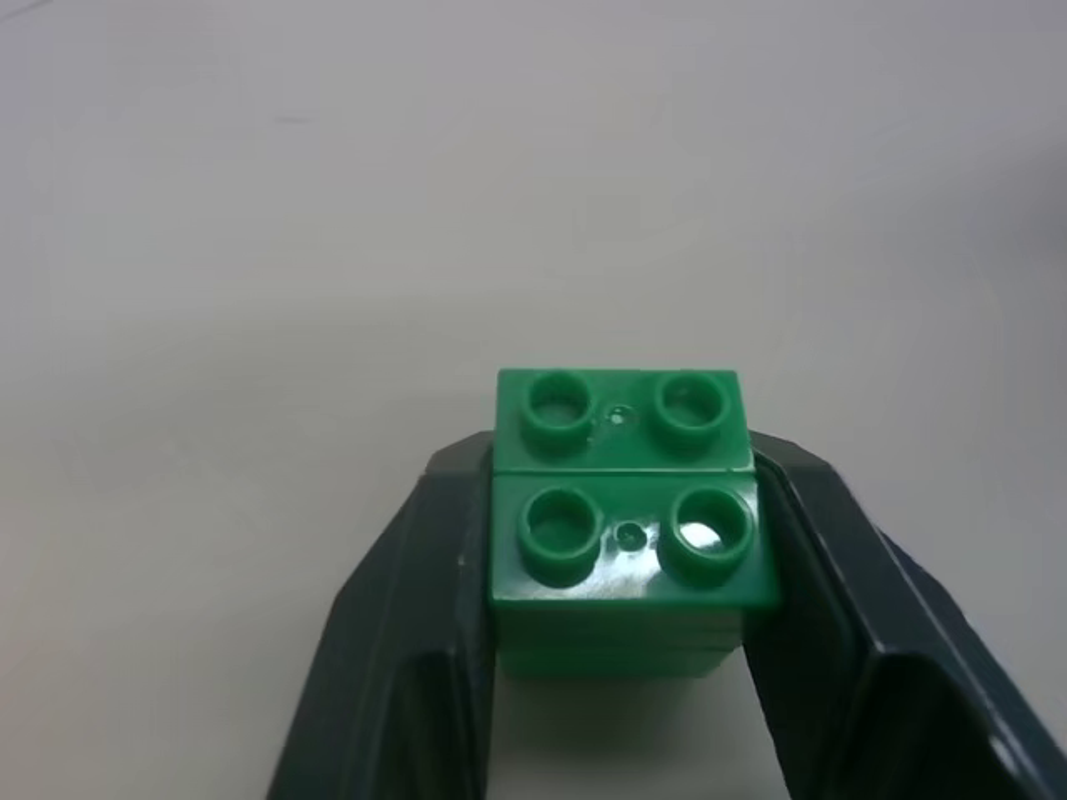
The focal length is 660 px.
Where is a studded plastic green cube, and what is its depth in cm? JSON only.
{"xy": [631, 567], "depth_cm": 7.2}
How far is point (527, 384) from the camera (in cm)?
8.1
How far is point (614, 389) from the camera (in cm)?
8.3
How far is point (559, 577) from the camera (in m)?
0.07
